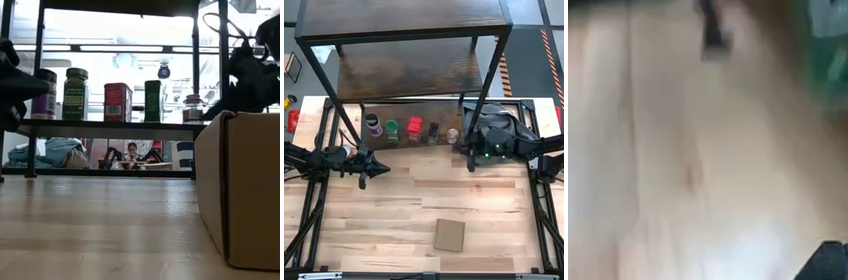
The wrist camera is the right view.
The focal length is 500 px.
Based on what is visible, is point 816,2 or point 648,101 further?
point 648,101

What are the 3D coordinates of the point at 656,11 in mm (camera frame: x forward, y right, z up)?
(603, -56, 147)

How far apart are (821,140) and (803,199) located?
0.187ft

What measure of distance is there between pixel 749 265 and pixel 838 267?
0.620ft

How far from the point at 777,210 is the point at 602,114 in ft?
0.684

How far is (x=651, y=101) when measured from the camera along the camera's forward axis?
1.449ft

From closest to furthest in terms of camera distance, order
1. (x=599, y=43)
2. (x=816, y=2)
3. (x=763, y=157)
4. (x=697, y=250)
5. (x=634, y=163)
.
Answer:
(x=816, y=2) < (x=697, y=250) < (x=763, y=157) < (x=634, y=163) < (x=599, y=43)

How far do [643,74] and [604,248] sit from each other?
0.701 feet

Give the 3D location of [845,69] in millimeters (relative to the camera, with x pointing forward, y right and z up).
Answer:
(157, 45, 23)

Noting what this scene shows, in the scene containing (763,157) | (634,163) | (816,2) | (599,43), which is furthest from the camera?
(599,43)

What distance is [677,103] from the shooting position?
428mm

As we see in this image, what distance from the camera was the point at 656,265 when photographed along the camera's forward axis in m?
0.290

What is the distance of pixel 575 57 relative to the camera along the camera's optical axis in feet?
1.826

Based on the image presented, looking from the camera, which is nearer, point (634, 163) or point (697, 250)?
point (697, 250)

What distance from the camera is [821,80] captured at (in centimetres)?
16.1

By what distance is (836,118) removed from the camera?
35.0 centimetres

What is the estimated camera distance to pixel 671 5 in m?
0.611

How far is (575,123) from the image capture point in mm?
447

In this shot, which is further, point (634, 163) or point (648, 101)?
point (648, 101)

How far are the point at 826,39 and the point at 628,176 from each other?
23.8 centimetres

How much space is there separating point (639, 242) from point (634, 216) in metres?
0.025

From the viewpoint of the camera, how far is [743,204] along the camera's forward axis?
309 mm

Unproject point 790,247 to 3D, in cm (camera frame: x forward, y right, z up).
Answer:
(27.1, 4.6, -6.0)
